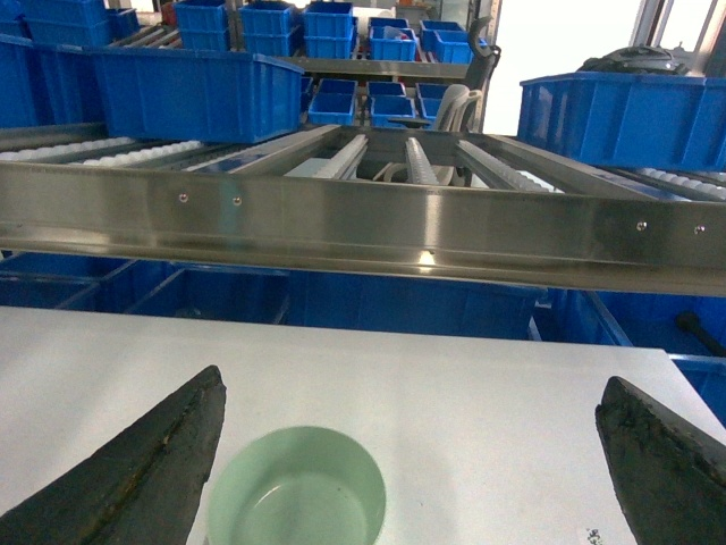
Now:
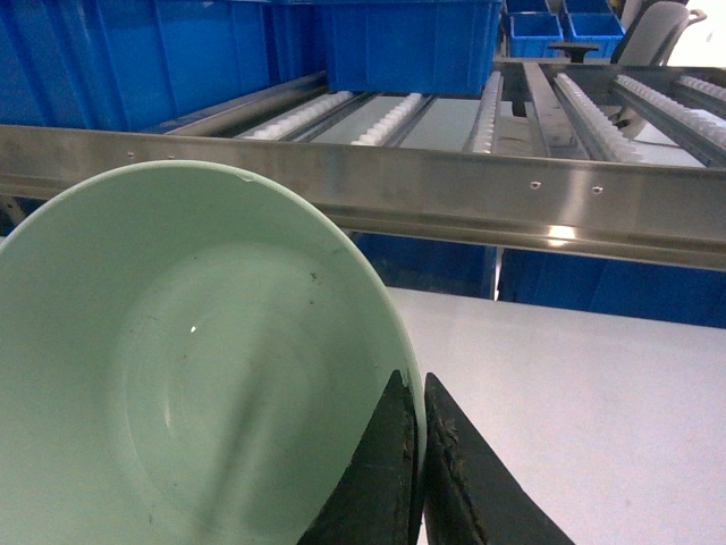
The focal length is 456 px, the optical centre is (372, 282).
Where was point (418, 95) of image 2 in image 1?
[195, 142]
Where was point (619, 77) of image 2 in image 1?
[410, 139]
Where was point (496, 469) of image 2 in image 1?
on the gripper
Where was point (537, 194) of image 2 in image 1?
[192, 204]
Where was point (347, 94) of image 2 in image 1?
[128, 140]
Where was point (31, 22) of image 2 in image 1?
out of view
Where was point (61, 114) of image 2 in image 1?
out of view
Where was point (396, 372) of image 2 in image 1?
on the gripper
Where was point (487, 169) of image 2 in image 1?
[141, 181]
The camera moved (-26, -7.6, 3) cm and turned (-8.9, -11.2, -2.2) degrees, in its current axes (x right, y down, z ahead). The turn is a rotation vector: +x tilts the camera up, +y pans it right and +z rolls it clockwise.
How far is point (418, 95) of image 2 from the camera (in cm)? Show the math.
In image 1: (195, 142)
Lens distortion: small
Corrected for the turn = (195, 142) rotated by (8.9, 11.2, 2.2) degrees = (291, 65)
Disparity in x = 291 - 418 = -127 px
Pixels from centre = 291 - 372 = -81 px
Depth = (focal length · move right - pixels from centre · move ahead) / disparity = (456 · (-26) - (-81) · 3) / (-127) = (-11856 - (-243)) / (-127) = -11613 / (-127) = 91.4 cm
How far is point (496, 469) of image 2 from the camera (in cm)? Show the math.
In image 1: it moves with the camera, so can't triangulate
Estimated depth ≈ 7.1 cm
